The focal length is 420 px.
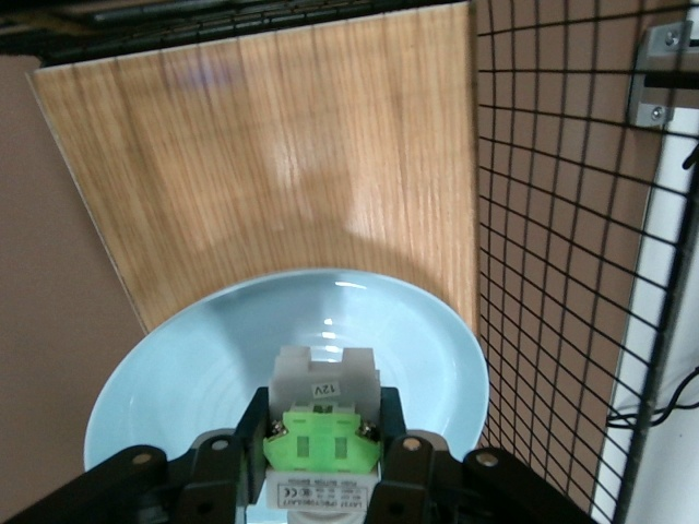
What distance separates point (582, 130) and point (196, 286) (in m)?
0.353

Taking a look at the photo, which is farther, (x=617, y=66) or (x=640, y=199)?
(x=640, y=199)

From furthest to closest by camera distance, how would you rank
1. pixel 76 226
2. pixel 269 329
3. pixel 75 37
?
pixel 76 226, pixel 269 329, pixel 75 37

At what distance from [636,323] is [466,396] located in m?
0.395

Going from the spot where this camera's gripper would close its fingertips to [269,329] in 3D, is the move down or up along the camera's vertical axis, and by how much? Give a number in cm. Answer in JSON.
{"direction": "up", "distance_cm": 3.5}

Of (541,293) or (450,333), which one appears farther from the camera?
(541,293)

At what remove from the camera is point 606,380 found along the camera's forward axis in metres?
0.526

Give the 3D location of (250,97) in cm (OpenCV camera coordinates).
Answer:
(-3.7, -6.1, 15.2)

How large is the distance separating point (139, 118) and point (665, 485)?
0.888 m

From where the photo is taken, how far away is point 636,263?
454 millimetres

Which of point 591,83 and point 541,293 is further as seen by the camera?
point 541,293

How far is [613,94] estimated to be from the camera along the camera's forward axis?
362mm

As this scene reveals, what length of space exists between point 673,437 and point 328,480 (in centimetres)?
71.5

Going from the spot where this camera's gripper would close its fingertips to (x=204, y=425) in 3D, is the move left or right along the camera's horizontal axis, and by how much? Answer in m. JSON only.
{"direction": "left", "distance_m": 0.061}

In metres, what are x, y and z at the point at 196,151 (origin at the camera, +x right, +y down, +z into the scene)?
(-0.057, -0.042, 0.154)

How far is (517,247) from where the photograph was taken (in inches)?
15.80

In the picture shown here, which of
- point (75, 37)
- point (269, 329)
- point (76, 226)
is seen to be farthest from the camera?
point (76, 226)

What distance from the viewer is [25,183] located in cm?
27.7

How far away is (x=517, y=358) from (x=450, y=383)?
0.285m

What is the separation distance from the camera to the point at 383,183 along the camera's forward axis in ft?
0.577

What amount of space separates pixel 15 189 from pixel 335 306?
243 mm

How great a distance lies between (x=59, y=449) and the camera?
36.3 cm

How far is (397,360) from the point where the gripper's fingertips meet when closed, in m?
0.055

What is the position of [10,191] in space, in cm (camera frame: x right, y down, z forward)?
(-22.5, -4.9, 27.6)

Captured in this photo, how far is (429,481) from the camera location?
9.8 centimetres

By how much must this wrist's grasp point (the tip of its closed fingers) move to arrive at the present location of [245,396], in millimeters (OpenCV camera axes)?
(-41, 0, 37)

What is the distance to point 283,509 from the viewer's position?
0.134 m
